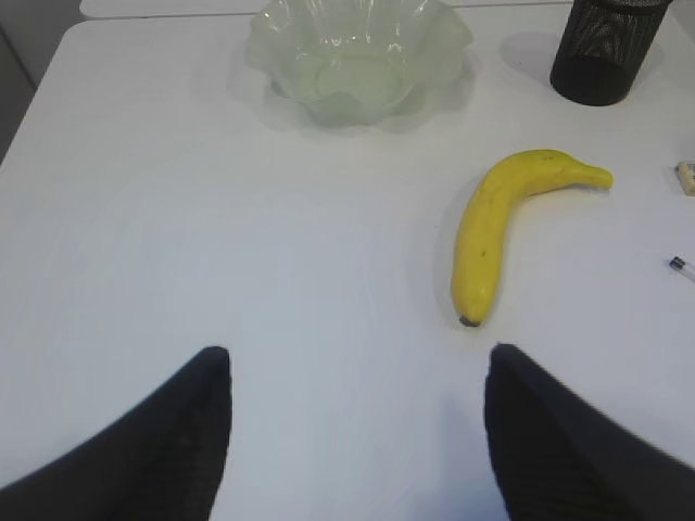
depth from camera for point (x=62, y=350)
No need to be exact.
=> Around 37 cm.
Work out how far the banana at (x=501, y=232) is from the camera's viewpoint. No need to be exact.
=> Around 40 cm.
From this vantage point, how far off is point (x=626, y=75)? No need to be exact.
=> Around 52 cm.
